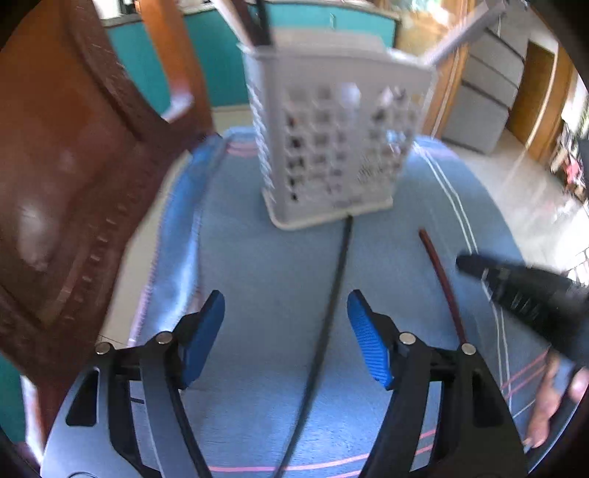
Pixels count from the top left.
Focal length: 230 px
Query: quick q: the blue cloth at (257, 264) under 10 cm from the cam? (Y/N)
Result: N.
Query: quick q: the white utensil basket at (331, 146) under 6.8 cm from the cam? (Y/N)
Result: N.
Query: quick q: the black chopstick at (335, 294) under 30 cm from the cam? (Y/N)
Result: Y.
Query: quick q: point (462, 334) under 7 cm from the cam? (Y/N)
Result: N.
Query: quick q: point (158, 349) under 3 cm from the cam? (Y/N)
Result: N.
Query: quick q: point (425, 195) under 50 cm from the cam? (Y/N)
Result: Y.
